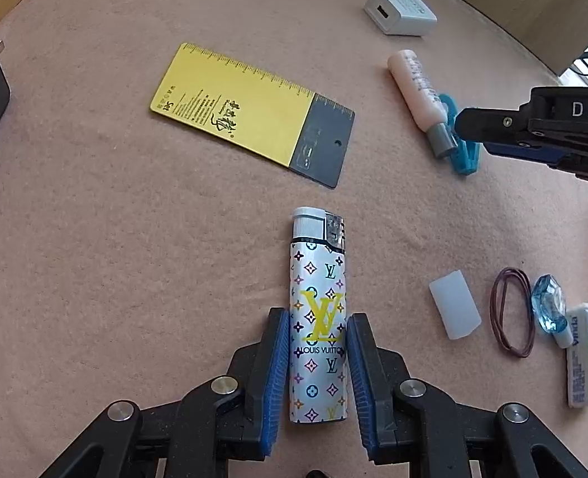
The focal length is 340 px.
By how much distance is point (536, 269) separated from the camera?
18.3 cm

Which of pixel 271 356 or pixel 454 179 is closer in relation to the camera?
pixel 271 356

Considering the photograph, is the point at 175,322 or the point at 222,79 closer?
the point at 175,322

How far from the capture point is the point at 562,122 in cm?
9.2

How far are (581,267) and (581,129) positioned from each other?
0.193 meters

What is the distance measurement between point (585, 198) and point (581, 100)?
25.9cm

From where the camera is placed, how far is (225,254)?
0.406 feet

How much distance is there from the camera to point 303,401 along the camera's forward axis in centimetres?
10.8

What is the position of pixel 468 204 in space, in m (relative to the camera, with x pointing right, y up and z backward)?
(0.099, 0.019, -0.176)

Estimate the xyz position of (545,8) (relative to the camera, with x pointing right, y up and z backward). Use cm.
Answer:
(32.5, 29.9, -27.5)

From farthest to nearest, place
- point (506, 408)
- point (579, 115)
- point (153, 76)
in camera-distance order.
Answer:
point (153, 76) → point (579, 115) → point (506, 408)

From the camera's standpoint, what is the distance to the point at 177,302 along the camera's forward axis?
0.370 feet

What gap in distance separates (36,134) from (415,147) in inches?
7.41

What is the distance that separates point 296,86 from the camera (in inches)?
6.27

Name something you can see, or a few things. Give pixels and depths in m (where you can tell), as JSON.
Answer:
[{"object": "pink felt table cover", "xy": [103, 240], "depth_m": 0.109}, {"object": "purple rubber band", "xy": [510, 312]}, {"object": "yellow-and-black ruler card", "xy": [253, 111], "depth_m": 0.145}, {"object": "translucent white cap", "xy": [454, 304], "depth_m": 0.145}]

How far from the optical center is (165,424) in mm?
67

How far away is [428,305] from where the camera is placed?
0.146 metres

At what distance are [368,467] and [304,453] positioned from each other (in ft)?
0.096
